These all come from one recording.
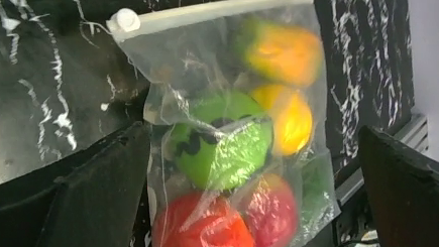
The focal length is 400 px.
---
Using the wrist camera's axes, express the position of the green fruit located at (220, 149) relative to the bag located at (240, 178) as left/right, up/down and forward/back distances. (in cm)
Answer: left 1.4, up 2.4, back 1.3
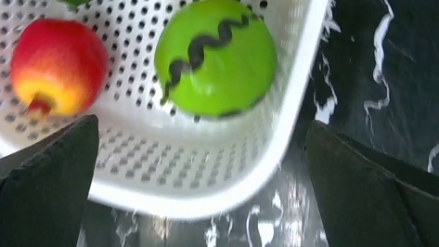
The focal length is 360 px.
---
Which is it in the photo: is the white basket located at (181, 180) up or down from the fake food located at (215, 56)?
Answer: down
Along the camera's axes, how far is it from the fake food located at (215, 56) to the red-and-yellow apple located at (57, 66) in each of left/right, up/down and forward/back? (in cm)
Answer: left 10.9, down 0.5, forward 3.6
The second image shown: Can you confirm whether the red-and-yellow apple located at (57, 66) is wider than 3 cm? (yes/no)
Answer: yes
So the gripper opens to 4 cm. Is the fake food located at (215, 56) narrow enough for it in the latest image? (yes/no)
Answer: no
